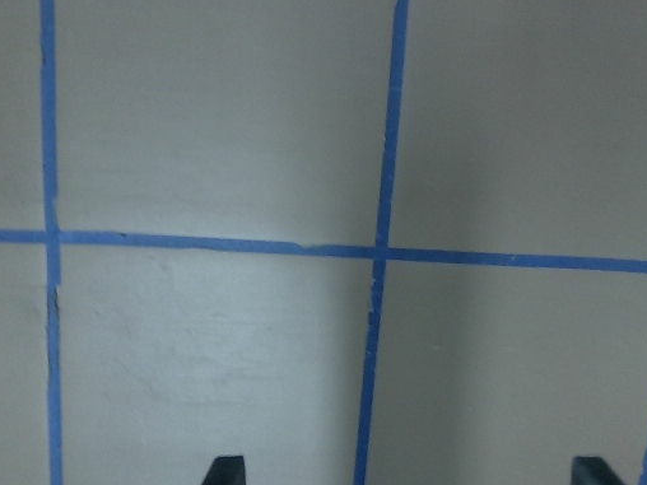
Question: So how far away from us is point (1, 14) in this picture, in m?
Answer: 0.417 m

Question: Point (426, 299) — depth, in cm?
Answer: 45.0 cm

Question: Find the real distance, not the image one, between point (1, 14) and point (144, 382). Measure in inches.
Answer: 10.9 in

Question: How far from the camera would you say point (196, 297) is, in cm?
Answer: 45.0 cm

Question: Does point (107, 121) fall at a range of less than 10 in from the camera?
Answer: no

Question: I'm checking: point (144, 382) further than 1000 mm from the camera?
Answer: no

